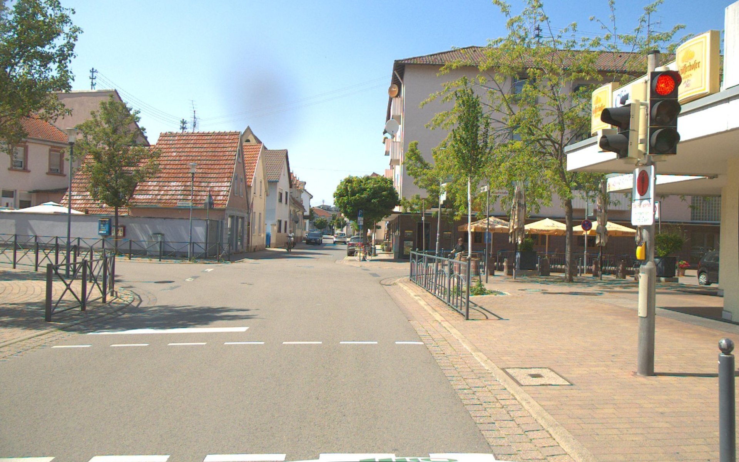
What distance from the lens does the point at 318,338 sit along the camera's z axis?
8.62 m

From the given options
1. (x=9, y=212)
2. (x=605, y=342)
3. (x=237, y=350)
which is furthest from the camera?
(x=9, y=212)

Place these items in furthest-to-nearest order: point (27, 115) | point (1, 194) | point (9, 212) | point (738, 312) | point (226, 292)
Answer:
point (1, 194) > point (9, 212) > point (226, 292) > point (27, 115) > point (738, 312)

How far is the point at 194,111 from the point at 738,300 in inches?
1481

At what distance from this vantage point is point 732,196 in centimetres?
1081

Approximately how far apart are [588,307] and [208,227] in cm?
2505

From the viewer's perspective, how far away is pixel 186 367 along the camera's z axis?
6841mm

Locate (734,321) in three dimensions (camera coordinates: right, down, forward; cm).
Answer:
(600, 150, 1038)

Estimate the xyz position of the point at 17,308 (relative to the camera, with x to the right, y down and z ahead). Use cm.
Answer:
(-683, 148, 1187)

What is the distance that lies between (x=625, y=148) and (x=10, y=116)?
1279 centimetres

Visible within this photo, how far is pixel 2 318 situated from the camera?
10.6 m

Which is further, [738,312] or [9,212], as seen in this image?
[9,212]

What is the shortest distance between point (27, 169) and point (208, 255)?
20057 millimetres

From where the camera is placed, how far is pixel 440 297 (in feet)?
46.5

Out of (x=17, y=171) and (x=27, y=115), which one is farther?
(x=17, y=171)

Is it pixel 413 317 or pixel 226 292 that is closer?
pixel 413 317

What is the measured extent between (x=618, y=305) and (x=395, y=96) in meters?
30.8

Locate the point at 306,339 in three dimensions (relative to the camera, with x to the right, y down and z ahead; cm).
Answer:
(-96, 148, 862)

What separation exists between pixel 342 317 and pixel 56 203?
4043 cm

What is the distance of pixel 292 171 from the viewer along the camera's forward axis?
6904cm

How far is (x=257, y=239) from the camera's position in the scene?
47917 mm

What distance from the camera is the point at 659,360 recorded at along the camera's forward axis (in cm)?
707

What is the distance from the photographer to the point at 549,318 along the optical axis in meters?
10.5
